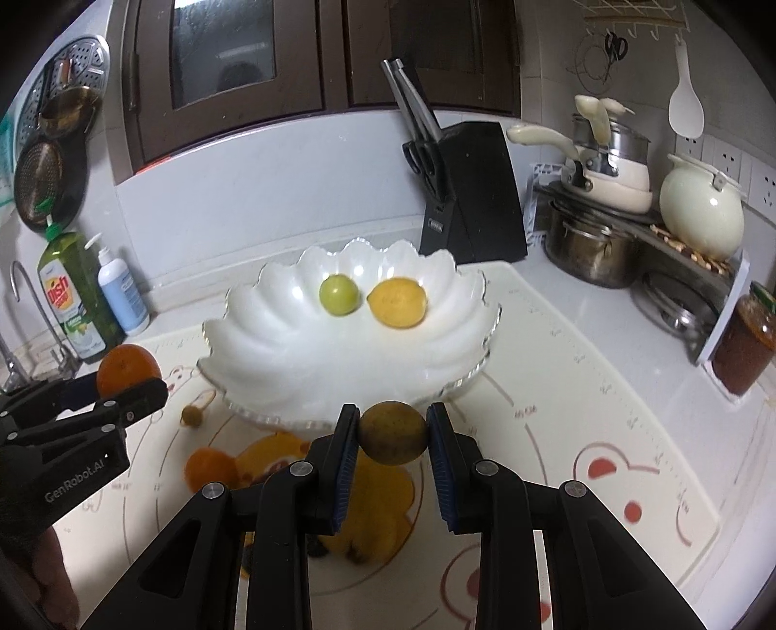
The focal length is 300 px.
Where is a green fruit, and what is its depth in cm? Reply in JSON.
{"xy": [338, 294], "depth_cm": 34.0}
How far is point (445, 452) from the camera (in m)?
0.085
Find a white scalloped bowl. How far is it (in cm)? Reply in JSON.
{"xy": [286, 364], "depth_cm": 30.3}
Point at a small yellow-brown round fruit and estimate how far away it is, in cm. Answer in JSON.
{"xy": [392, 432], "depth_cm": 10.6}
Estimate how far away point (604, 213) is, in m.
0.338
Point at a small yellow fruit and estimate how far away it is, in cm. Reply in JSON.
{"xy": [397, 300], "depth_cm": 30.5}
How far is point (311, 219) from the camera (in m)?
0.449
